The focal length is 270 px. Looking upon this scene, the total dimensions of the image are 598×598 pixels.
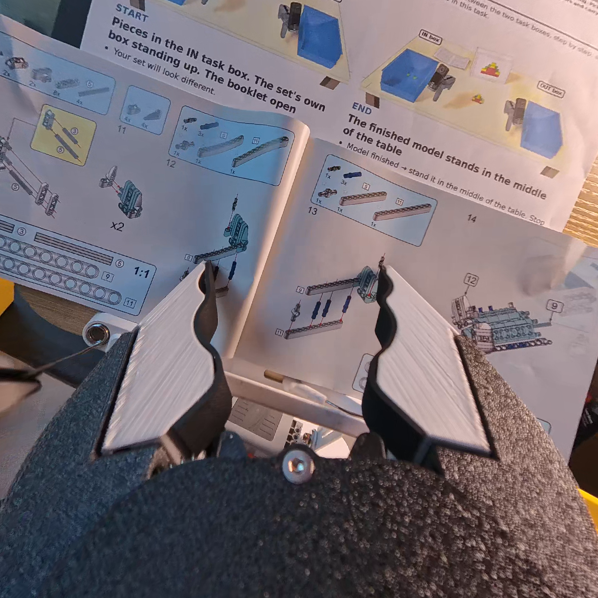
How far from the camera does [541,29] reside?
146 mm

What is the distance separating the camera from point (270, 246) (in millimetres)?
139

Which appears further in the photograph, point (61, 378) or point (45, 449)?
point (61, 378)

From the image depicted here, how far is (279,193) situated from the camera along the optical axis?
5.32 inches

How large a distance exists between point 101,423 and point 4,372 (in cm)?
12.0

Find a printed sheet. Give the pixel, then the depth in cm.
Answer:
(394, 74), 14.1 cm

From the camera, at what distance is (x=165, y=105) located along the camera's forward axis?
13.7 centimetres

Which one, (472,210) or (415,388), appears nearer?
(415,388)

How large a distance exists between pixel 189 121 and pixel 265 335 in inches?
4.63

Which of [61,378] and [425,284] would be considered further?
[61,378]

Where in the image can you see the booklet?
[324, 235]

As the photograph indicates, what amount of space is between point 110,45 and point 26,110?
0.177ft

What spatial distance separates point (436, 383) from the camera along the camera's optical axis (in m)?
0.07

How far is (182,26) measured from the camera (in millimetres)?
135

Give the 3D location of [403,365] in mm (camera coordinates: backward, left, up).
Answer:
(-78, -30, -19)

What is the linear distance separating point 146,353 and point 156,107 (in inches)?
5.14

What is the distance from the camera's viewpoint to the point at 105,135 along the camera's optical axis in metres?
0.14

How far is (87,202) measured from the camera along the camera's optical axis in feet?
0.46

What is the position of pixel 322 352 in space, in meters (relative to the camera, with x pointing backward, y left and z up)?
(-0.146, -0.013, -0.028)
